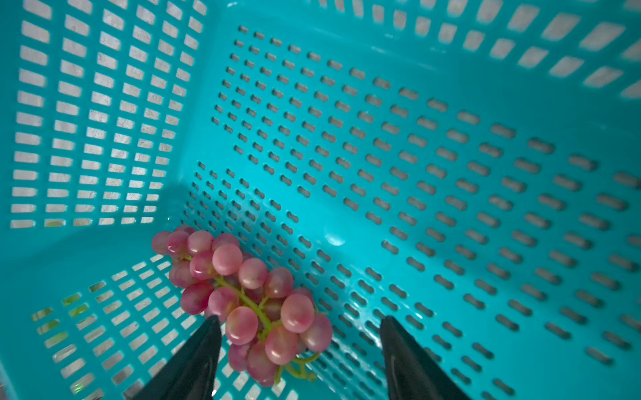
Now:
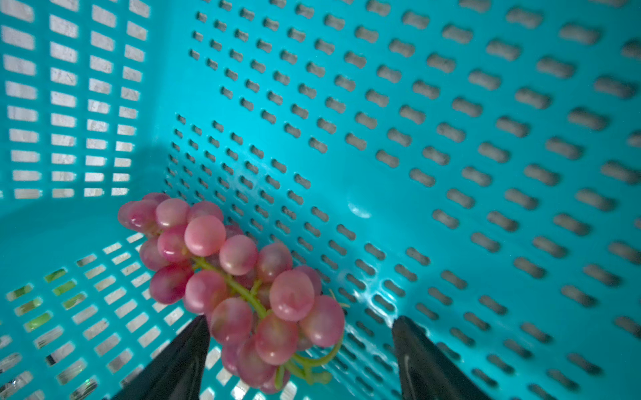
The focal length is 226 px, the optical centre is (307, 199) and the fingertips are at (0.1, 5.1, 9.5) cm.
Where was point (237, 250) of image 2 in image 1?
[252, 271]
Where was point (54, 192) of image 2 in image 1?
[100, 220]
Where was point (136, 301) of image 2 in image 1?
[159, 309]
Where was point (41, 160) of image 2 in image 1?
[96, 196]
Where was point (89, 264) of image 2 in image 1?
[122, 279]
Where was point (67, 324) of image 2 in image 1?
[108, 325]
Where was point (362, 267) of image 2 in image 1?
[335, 282]
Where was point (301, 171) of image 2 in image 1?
[292, 209]
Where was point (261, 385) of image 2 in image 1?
[263, 379]
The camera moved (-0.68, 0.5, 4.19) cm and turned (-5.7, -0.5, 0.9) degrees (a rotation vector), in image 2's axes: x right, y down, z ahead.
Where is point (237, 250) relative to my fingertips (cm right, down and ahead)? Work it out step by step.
Match in image 1: (252, 271)
Lens distortion: small, but non-square pixels can throw off triangulation
Depth ≈ 11.2 cm
Right of the camera ≈ -3.5 cm
Down from the camera ≈ 2.3 cm
From the fingertips = (right, down, depth) − fingertips = (-3.5, 2.3, 11.2) − (0.1, 5.1, 9.5) = (-3.6, -2.8, 1.7) cm
Would the fingertips close on that exact spot? no
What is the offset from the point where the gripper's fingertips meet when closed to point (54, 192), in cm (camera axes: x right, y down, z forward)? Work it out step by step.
Match in image 1: (100, 220)
Lens distortion: small
With the camera's turn undone = (100, 220) rotated by (5.7, 0.5, -0.9) degrees = (105, 201)
Shift in x = 105 − 54 = 51 px
Pixels from centre = 105 − 307 = -202 px
Depth = (focal length × move right − pixels from centre × move ahead) ÷ shift = (226 × (-0.68) − (-202) × 4.19) ÷ 51 = (-153.68 − (-846.38)) ÷ 51 = 692.7 ÷ 51 = 13.6 cm
Right of the camera = (x − centre x) × depth ÷ focal length = (54 − 307) × 13.6 ÷ 226 = -15.2 cm
Down from the camera = (y − centre y) × depth ÷ focal length = (192 − 199) × 13.6 ÷ 226 = -0.4 cm
From the fingertips = (right, down, depth) − fingertips = (-15.2, -0.4, 13.6) − (0.1, 5.1, 9.5) = (-15.3, -5.5, 4.1) cm
Would the fingertips close on that exact spot? no
